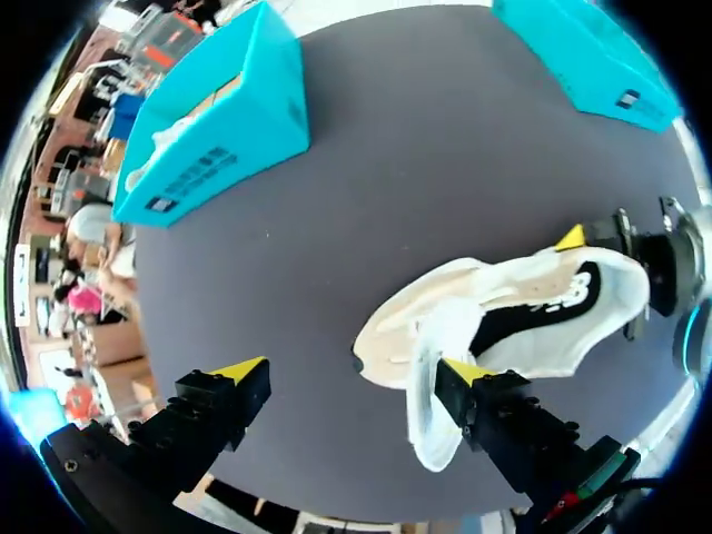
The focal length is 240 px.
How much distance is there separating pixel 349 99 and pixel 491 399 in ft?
1.136

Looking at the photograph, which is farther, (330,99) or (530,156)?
(330,99)

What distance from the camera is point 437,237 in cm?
23.4

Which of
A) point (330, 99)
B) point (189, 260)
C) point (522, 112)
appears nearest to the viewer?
point (522, 112)

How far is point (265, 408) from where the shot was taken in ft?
0.992

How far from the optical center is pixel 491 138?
0.210 meters

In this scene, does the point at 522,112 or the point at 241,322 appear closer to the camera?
the point at 522,112

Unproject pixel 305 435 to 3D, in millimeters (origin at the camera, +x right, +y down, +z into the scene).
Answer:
(-73, 243, 284)

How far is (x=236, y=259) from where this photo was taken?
1.019 ft

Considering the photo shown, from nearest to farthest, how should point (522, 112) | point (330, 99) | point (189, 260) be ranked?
point (522, 112)
point (330, 99)
point (189, 260)

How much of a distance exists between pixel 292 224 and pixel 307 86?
9.12 inches

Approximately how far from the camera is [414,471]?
23.8cm

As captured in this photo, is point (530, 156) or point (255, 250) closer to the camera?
point (530, 156)

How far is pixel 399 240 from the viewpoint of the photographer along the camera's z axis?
245 mm

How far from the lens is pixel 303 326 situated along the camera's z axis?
0.917 feet

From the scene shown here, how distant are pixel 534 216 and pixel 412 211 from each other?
144 mm

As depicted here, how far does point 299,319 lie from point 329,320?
4.0 cm

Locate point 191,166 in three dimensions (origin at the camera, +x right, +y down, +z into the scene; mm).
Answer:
(-208, -136, 226)

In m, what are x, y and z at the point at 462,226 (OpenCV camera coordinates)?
(0.113, -0.048, 0.226)

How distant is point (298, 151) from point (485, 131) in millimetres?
237

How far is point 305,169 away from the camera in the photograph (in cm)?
27.7

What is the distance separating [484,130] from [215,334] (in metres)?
0.482

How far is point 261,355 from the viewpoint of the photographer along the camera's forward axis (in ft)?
0.983
